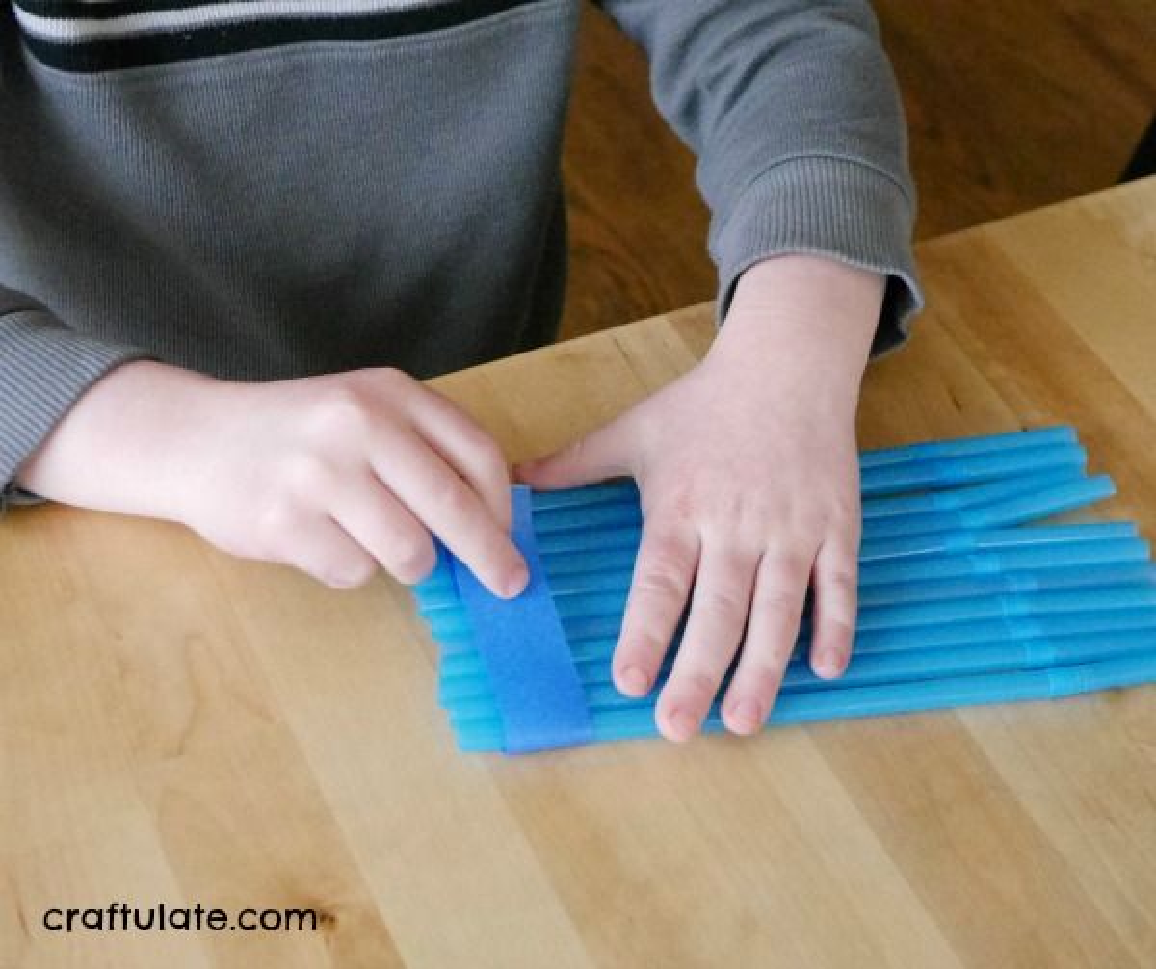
The width of the blue masking tape near (526, 652) is 2 cm.
From the viewpoint of this photo, the blue drinking straw near (910, 521) is 63 cm away.
